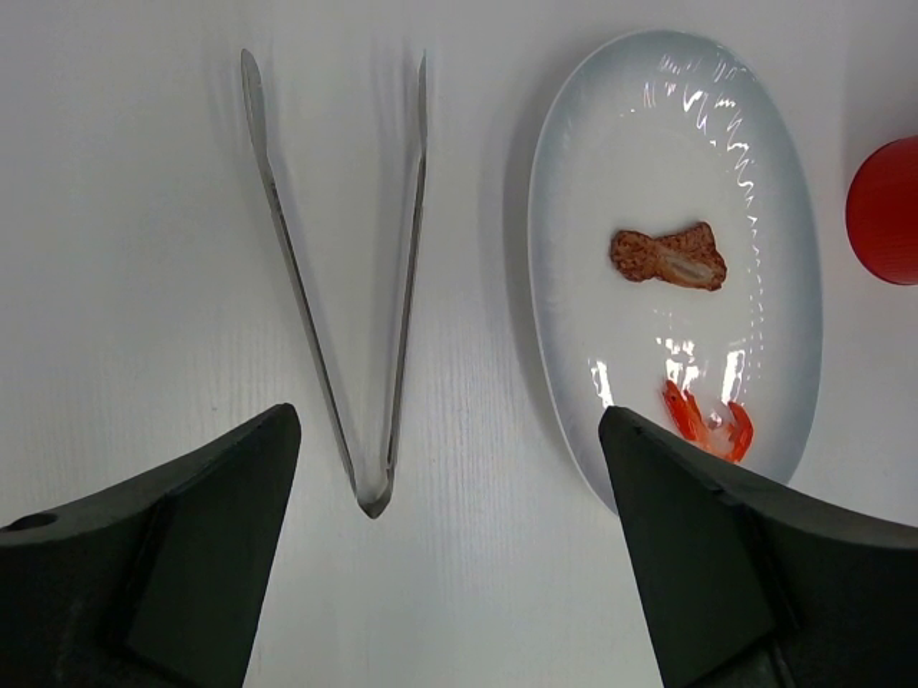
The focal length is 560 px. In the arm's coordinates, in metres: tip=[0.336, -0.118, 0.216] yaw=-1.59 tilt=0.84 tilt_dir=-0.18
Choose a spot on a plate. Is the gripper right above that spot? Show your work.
Plate: at (567, 158)
Where the gripper would land: (399, 366)
Offset right in the image ≈ 0.100 m
Offset up in the image ≈ 0.130 m
Image right, in the arm's axes = (cos(yaw), sin(yaw)) = (cos(-1.59), sin(-1.59)) = (-0.019, -1.000)
Image up, in the arm's axes = (-sin(yaw), cos(yaw)) = (1.000, -0.019)
Move = offset right × image right + offset up × image up = 0.100 × (-0.019, -1.000) + 0.130 × (1.000, -0.019) = (0.128, -0.102) m
New position = tip + move = (0.336, -0.118) + (0.128, -0.102) = (0.464, -0.220) m
Length of the move = √(0.128² + (-0.102)²) = 0.164 m
Lined up (within 0.02 m)? 0.164 ≥ 0.02, so no
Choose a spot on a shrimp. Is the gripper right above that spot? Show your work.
Shrimp: at (703, 426)
Where the gripper would land: (399, 366)
Offset right in the image ≈ 0.202 m
Offset up in the image ≈ -0.038 m
Image right, in the arm's axes = (cos(yaw), sin(yaw)) = (cos(-1.59), sin(-1.59)) = (-0.019, -1.000)
Image up, in the arm's axes = (-sin(yaw), cos(yaw)) = (1.000, -0.019)
Move = offset right × image right + offset up × image up = 0.202 × (-0.019, -1.000) + (-0.038) × (1.000, -0.019) = (-0.042, -0.201) m
New position = tip + move = (0.336, -0.118) + (-0.042, -0.201) = (0.294, -0.319) m
Length of the move = √((-0.042)² + (-0.201)²) = 0.205 m
Lined up (within 0.02 m)? 0.205 ≥ 0.02, so no
